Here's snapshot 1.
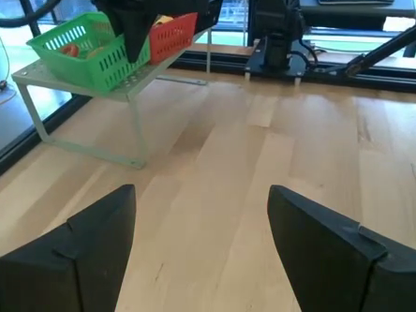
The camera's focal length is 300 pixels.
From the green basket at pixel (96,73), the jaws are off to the right as seen in the photo.
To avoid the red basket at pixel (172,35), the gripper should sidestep right.
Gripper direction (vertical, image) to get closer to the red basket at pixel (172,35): up.
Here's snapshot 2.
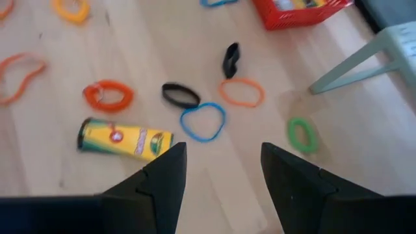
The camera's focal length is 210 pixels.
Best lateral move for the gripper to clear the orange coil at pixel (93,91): right.
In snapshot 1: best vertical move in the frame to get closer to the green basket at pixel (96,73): up
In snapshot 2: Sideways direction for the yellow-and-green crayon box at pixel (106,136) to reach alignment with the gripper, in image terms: right.
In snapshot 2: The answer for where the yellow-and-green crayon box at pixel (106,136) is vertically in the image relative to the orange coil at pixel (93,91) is down.
